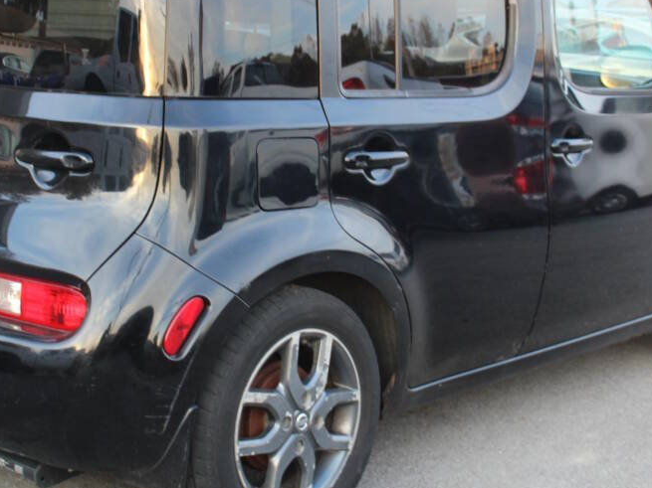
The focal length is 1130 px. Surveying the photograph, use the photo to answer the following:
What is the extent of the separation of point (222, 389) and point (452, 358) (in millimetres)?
1110

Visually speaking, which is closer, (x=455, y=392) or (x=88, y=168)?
(x=88, y=168)

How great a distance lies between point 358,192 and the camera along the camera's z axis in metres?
3.44

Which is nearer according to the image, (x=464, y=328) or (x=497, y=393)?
(x=464, y=328)

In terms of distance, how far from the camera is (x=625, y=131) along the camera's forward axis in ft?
14.8

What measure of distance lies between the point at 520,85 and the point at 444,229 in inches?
25.9

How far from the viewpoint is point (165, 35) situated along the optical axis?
2.97m

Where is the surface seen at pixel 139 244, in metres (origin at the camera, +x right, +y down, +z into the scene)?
(-0.48, 0.00, 2.93)

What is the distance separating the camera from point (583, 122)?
430 cm

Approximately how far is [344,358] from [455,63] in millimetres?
1095

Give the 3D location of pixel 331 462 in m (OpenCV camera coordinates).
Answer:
(0.02, 0.67, 3.54)

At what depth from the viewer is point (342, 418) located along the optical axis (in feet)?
11.7

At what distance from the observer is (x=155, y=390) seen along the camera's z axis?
298cm

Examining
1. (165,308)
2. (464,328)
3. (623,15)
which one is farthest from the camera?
(623,15)

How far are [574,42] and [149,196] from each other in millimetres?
2070

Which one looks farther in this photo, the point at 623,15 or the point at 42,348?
the point at 623,15

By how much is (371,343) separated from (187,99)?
40.6 inches

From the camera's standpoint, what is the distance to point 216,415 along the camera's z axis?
309cm

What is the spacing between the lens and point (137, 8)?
2969mm

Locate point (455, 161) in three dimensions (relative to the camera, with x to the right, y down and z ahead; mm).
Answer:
(430, -275, 3774)

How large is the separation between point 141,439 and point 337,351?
723mm

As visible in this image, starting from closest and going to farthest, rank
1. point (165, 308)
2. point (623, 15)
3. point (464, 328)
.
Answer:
point (165, 308) → point (464, 328) → point (623, 15)

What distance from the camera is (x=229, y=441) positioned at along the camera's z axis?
10.3 feet
